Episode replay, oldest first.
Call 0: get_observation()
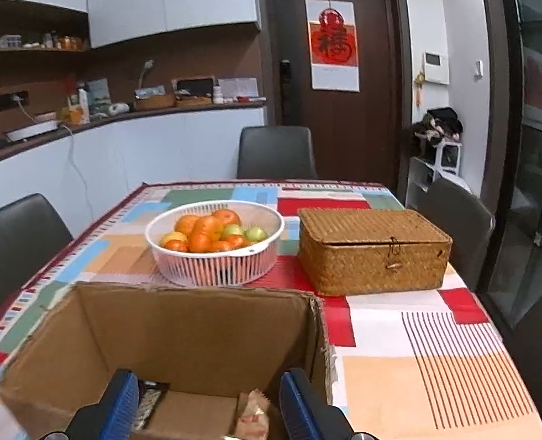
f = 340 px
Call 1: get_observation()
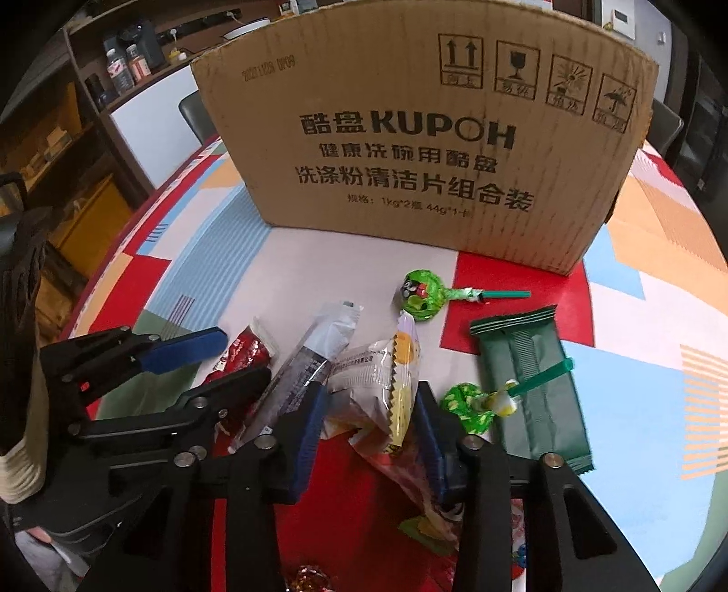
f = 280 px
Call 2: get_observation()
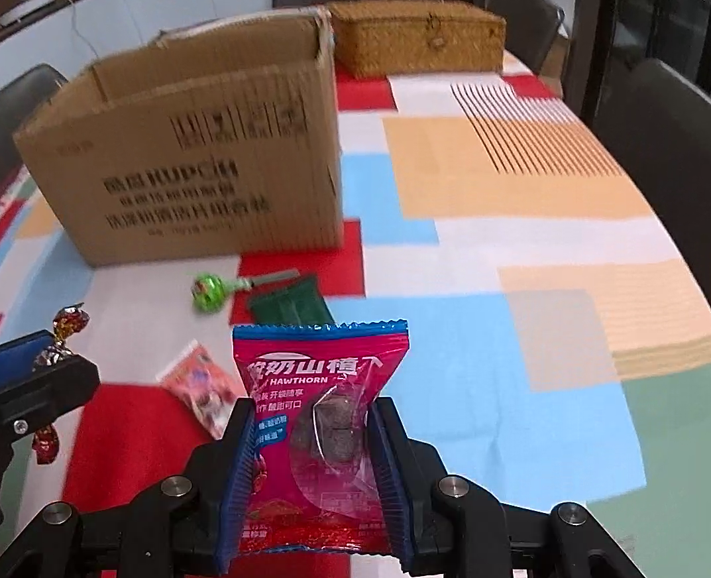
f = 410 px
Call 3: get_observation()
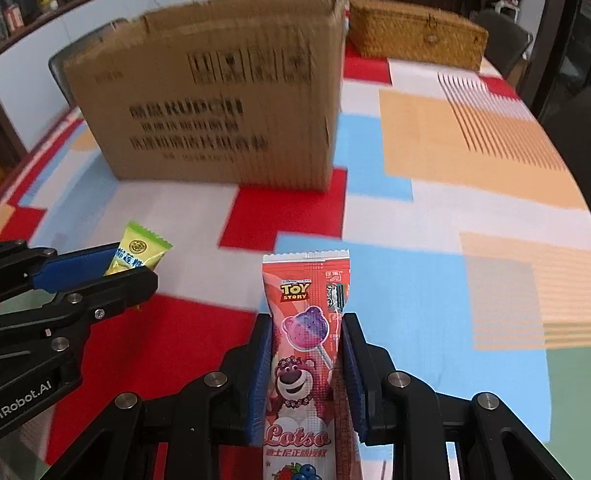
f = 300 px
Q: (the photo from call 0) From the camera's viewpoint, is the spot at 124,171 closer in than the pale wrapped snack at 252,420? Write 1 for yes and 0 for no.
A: 0
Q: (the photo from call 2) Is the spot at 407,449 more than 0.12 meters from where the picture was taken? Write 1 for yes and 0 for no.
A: 0
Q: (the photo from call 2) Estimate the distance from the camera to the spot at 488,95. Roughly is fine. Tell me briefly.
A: Around 0.5 meters.
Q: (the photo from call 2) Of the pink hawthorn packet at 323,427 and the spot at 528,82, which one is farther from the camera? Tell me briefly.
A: That would be the spot at 528,82.
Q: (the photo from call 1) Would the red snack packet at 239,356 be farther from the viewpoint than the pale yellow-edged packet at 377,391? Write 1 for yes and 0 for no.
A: 1
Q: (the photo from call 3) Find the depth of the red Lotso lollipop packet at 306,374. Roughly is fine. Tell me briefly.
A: I'd estimate 0.1 meters.
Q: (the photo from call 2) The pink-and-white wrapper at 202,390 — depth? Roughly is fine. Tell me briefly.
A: 0.2 meters.
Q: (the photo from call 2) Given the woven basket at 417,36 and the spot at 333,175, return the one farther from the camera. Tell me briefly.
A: The farther one is the woven basket at 417,36.
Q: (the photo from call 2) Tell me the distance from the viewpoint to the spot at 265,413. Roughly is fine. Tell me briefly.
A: 0.1 meters from the camera.
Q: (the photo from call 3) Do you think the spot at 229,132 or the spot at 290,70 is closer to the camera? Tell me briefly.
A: I'd say the spot at 290,70.
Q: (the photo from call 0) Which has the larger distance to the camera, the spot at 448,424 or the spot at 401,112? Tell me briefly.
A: Probably the spot at 401,112.
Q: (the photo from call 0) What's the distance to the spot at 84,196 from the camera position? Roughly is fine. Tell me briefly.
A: Roughly 1.5 meters.
